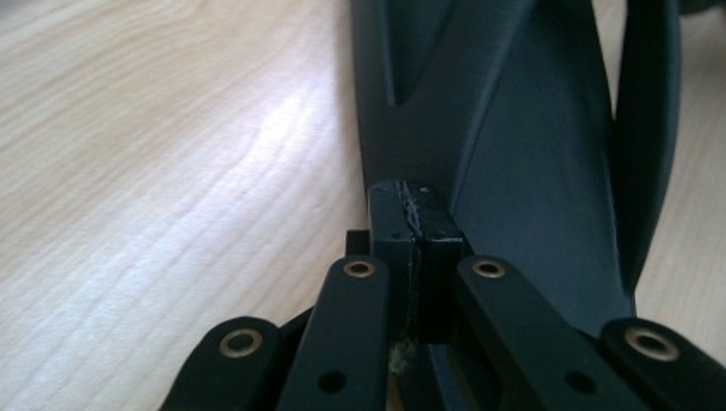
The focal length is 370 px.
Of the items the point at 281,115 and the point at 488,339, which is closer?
the point at 488,339

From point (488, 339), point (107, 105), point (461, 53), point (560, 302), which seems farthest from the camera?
point (560, 302)

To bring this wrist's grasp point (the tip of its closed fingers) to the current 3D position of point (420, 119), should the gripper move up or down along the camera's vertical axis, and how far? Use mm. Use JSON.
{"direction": "up", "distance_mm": 27}

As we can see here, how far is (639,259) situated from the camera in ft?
0.53

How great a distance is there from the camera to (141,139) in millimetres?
124

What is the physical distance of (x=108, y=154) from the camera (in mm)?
120

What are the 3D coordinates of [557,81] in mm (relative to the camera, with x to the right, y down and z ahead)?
(93, -59, 177)

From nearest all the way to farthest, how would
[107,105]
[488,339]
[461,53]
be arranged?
[488,339] → [461,53] → [107,105]

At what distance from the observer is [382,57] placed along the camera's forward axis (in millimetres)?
126

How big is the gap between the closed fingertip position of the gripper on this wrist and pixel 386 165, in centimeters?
1.7

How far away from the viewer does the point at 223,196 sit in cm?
12.6

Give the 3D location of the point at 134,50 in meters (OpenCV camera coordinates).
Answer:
(-0.081, -0.055, 0.130)

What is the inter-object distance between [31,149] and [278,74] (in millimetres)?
83

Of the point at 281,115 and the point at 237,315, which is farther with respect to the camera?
the point at 281,115

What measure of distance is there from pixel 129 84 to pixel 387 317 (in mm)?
122

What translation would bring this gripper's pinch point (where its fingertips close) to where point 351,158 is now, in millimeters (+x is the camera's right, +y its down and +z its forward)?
(-14, -20, 31)

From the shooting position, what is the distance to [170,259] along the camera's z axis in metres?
0.12

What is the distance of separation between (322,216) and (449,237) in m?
0.06

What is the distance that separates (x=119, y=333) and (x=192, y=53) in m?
0.10

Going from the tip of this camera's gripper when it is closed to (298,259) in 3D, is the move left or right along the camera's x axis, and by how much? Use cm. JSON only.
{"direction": "left", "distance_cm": 3.2}

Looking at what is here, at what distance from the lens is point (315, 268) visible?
12.9cm

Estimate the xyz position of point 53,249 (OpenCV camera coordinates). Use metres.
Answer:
(-0.092, 0.013, 0.109)

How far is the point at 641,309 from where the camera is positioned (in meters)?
0.16

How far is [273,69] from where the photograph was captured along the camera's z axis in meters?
0.14

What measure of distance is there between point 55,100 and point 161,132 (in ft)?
0.11

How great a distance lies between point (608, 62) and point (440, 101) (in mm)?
152

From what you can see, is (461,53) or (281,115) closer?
(461,53)
